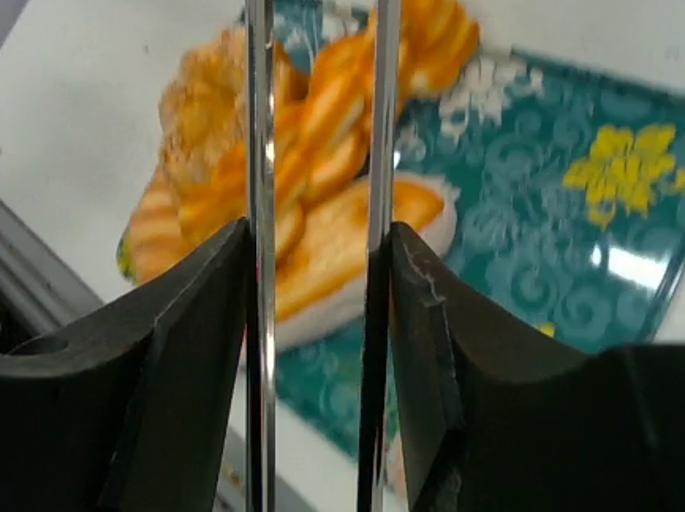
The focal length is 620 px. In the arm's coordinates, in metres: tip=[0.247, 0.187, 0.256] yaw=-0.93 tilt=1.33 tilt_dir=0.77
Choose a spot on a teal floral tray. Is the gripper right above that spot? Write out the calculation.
Teal floral tray: pixel (586, 173)
Where the gripper would land: (543, 348)
Gap right in the picture ≈ 0.037 m
Gap up in the picture ≈ 0.095 m
Picture right, in the arm's axes = (cos(yaw), sin(yaw)) = (cos(-0.93), sin(-0.93)) = (0.598, -0.802)
Picture up, in the arm's axes = (-sin(yaw), cos(yaw)) = (0.802, 0.598)
Move = gap right · picture right + gap up · picture up = 0.037 · (0.598, -0.802) + 0.095 · (0.802, 0.598) = (0.098, 0.027) m
New position = tip + move = (0.247, 0.187) + (0.098, 0.027) = (0.345, 0.214) m
Distance to move = √(0.098² + 0.027²) = 0.102 m
Lined up (within 0.02 m)? 0.102 ≥ 0.02, so no
